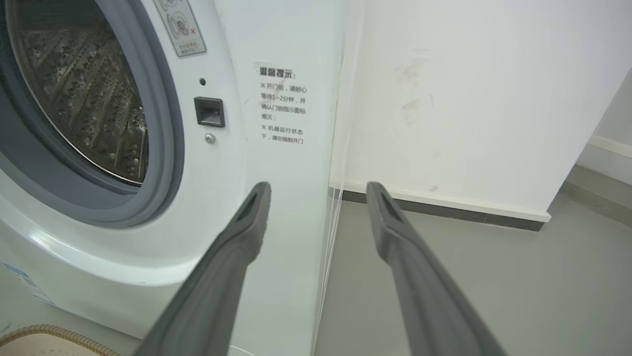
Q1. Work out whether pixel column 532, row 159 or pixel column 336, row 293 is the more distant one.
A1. Pixel column 532, row 159

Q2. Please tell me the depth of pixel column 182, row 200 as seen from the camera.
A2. 24.8 centimeters

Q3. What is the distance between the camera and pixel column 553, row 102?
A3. 62.4 centimeters

